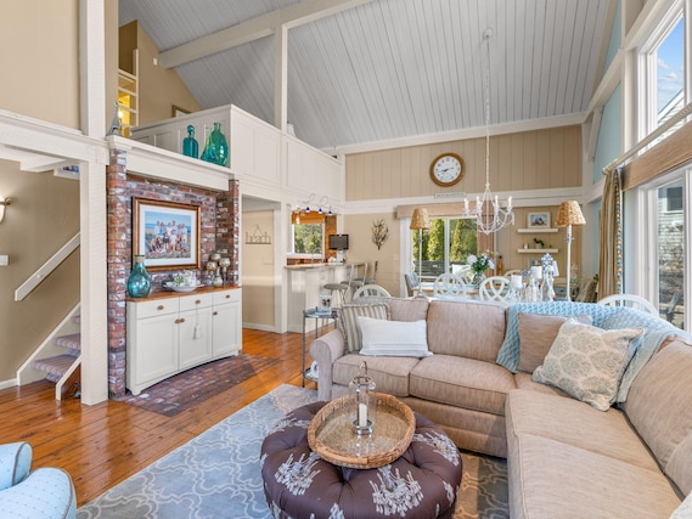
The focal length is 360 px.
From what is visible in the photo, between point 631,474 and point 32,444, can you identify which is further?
point 32,444

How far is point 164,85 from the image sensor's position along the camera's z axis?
21.7 feet

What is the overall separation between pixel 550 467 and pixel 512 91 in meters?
6.05

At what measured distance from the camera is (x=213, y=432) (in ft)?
8.62

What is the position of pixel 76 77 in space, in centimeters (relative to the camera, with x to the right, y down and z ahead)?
(-239, -161, 307)

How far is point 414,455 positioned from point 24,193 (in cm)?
435

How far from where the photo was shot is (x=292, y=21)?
17.2 feet

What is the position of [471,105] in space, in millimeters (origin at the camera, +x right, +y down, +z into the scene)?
(2176, -2695, 6264)

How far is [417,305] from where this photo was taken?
330 cm

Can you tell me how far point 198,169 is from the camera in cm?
409

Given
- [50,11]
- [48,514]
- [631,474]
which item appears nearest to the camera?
[48,514]

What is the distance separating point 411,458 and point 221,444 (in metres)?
1.48

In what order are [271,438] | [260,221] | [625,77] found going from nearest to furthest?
[271,438]
[625,77]
[260,221]

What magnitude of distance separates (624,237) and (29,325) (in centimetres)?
634

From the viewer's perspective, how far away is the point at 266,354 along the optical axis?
4603mm

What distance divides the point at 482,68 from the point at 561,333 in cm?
487

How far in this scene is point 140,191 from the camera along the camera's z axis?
12.5ft

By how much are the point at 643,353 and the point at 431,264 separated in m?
5.22

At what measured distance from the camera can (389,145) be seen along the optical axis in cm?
731

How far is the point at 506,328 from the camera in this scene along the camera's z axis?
2885mm

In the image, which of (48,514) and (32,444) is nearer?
(48,514)

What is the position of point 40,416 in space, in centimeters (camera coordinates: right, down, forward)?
(-251, 129, 285)

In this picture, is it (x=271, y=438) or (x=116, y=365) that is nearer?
(x=271, y=438)
